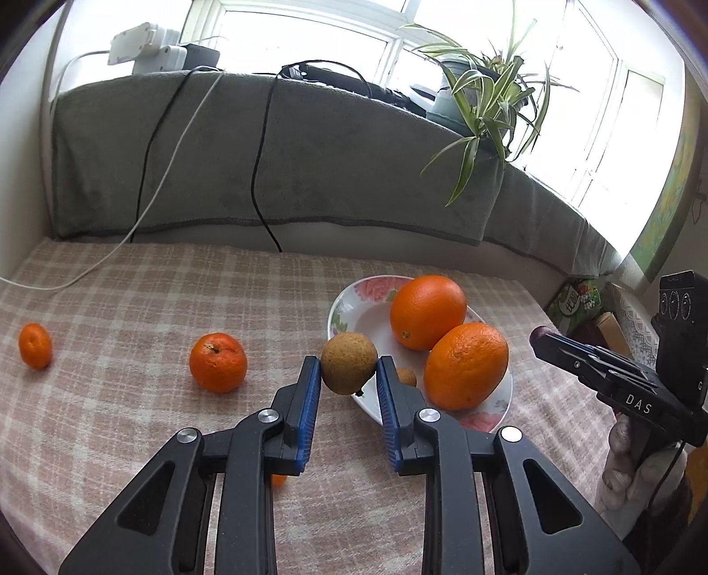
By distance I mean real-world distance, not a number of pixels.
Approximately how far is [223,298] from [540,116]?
1.434 feet

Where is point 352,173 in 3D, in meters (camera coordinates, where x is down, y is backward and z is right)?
(-0.146, -0.307, 0.003)

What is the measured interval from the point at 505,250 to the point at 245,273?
1.508 feet

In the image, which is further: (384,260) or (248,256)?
(384,260)

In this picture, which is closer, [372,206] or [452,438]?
[452,438]

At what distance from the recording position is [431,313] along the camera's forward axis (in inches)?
8.36

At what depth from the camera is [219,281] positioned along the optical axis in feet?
0.811

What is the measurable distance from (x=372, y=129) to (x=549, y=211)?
1.342ft

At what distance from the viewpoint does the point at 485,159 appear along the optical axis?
320mm

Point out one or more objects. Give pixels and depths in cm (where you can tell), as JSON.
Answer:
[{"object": "smaller mandarin", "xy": [35, 351]}, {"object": "round brown fruit", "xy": [349, 362], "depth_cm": 11.3}]

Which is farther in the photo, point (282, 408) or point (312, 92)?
point (312, 92)

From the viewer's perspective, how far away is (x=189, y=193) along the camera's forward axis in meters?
0.263

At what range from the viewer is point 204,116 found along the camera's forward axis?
0.693 feet

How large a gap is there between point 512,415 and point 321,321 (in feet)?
0.702

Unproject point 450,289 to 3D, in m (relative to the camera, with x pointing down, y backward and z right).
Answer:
(-0.004, -0.224, 0.086)

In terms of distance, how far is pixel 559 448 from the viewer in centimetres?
19.1

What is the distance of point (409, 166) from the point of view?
31.6cm

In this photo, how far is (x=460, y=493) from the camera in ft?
0.156
